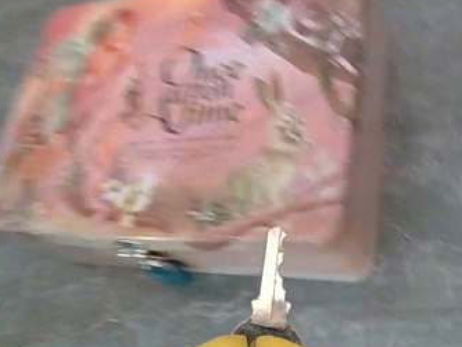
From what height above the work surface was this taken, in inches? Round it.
12 inches
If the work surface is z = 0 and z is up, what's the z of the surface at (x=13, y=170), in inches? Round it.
3 inches
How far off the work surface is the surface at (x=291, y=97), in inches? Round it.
3 inches
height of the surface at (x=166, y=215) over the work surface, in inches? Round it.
3 inches
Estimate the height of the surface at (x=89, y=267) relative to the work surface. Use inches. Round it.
0 inches
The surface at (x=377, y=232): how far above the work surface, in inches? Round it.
0 inches
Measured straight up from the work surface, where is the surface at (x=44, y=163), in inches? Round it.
3 inches
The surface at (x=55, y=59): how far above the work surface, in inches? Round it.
3 inches
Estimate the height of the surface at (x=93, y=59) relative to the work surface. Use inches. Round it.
3 inches
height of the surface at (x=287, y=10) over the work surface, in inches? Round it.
3 inches
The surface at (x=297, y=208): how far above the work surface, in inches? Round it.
3 inches
